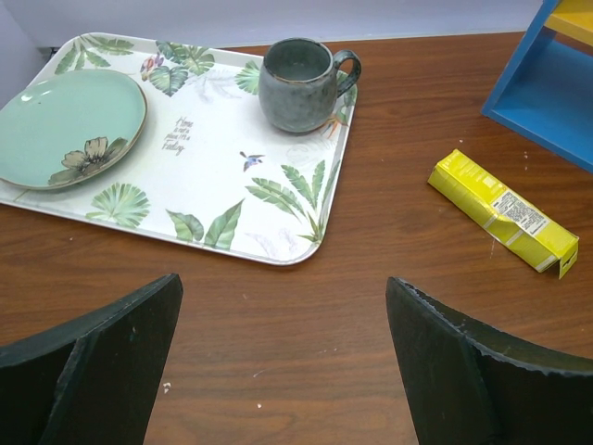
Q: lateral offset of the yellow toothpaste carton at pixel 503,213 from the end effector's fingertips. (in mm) 223 right
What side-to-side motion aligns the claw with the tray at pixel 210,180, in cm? 10.0 left
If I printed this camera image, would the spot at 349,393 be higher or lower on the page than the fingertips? lower
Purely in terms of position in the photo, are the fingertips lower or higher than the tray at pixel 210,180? lower
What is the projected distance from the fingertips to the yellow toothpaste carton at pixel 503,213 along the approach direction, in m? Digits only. 0.181
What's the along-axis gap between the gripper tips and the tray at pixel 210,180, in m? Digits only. 0.249
